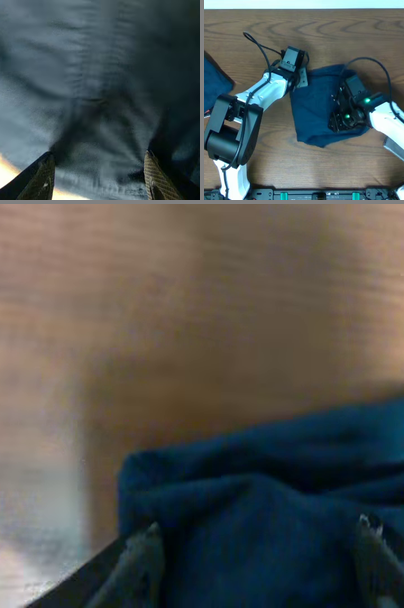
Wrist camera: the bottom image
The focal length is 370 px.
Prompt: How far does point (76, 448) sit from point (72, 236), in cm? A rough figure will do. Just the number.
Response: 6

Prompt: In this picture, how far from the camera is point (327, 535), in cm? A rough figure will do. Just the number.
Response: 10

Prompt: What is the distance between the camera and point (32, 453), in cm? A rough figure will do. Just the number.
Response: 11

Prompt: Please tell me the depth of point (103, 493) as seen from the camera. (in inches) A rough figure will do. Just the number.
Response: 4

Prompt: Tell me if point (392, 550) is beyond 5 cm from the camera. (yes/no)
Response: yes

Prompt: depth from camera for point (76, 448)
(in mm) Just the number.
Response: 109

